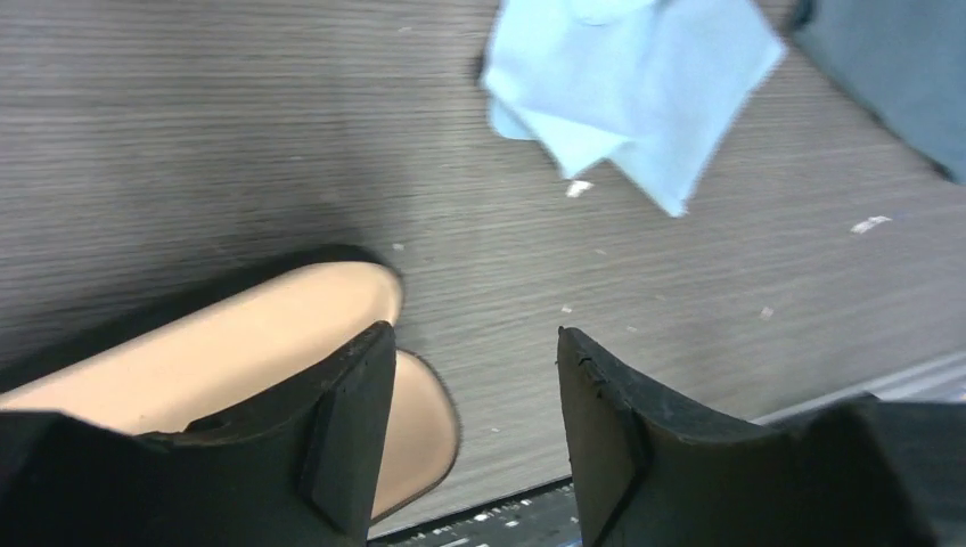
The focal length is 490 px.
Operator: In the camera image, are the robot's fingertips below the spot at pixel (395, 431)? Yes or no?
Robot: No.
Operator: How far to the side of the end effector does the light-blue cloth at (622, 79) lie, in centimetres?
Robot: 5.6 right
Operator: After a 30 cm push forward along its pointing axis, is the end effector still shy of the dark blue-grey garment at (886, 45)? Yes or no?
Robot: No.
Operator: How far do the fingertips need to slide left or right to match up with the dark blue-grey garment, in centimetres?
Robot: 20.3 right
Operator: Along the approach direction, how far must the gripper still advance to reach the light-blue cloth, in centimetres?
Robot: 9.7
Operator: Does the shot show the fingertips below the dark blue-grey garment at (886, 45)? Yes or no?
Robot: Yes.
